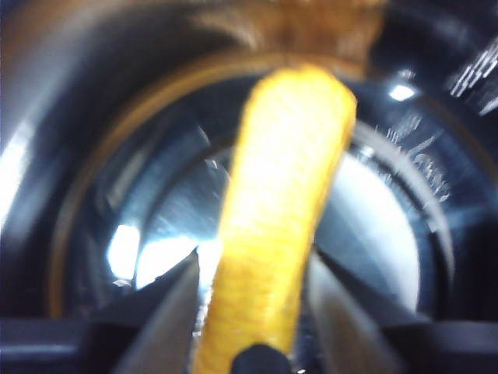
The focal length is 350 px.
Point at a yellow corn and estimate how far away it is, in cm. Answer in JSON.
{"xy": [285, 195], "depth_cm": 11.6}
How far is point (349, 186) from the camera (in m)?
0.174
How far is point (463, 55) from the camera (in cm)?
12.9
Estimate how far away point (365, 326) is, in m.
0.093
